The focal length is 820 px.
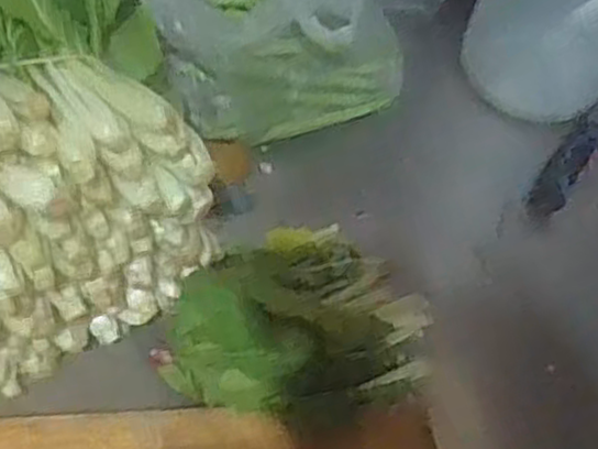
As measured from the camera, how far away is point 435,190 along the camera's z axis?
771 mm

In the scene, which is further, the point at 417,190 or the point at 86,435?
the point at 417,190

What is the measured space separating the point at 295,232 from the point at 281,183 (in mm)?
198

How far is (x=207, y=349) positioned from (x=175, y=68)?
0.256 m

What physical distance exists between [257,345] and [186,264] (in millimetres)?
71

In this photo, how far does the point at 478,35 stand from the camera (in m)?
0.773

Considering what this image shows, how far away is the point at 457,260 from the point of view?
27.92 inches

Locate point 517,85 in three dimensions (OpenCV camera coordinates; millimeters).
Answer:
(198, -128, 777)

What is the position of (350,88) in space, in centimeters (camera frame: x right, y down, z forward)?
(4.4, -11.8, 72.3)

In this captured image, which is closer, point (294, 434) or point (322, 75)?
point (294, 434)

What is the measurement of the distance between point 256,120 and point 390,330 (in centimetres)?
21.1

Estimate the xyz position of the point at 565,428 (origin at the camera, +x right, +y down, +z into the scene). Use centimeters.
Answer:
(19.5, 15.0, 62.4)

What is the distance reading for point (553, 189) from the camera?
75.0cm

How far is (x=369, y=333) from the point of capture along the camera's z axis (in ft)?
1.847

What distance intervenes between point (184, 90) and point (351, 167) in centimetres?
20.4

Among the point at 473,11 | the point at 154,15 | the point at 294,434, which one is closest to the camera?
the point at 294,434

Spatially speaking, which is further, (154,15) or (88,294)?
(154,15)

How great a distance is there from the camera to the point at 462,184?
76.2 centimetres

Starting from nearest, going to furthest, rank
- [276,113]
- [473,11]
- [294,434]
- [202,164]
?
[202,164] → [294,434] → [276,113] → [473,11]

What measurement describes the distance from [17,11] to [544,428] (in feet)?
1.525

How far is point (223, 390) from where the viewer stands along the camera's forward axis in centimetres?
52.9

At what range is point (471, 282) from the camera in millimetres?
688

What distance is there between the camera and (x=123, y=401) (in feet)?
1.982
